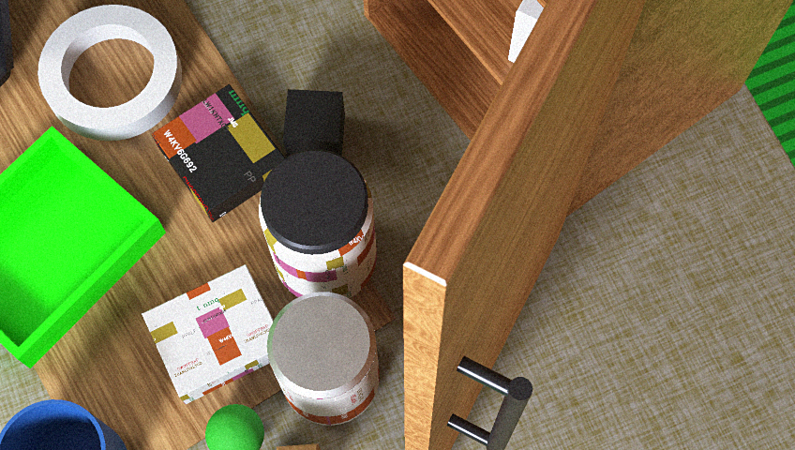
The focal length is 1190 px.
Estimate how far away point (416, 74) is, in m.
0.988
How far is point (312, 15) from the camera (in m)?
1.012
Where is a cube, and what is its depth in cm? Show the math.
Pixel: (314, 121)
Opposite edges: (285, 122), (344, 125)
Apparent size = sqrt((344 - 285)^2 + (125 - 122)^2) = 59 px
Real size ≈ 4.6 cm
Depth = focal length * real size / apparent size = 1190 * 4.6 / 59 = 92.8 cm
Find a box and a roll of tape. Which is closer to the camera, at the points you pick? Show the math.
Box: at (212, 334), depth ≈ 88.7 cm
Roll of tape: at (95, 32), depth ≈ 98.7 cm
Depths: 88.7 < 98.7
Closer: box
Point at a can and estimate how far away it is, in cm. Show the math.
Pixel: (324, 357)
Opposite edges: (278, 382), (374, 334)
Apparent size = sqrt((374 - 278)^2 + (382 - 334)^2) = 107 px
Real size ≈ 7.2 cm
Depth = focal length * real size / apparent size = 1190 * 7.2 / 107 = 80.1 cm
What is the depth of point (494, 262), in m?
0.466
